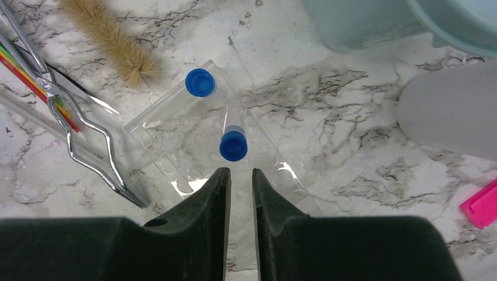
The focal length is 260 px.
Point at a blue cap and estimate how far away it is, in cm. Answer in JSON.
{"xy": [233, 149], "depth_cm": 12.2}
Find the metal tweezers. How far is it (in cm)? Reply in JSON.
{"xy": [40, 75], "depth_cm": 19.1}
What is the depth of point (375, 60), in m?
0.20
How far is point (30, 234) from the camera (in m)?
0.03
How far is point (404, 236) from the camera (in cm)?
3.2
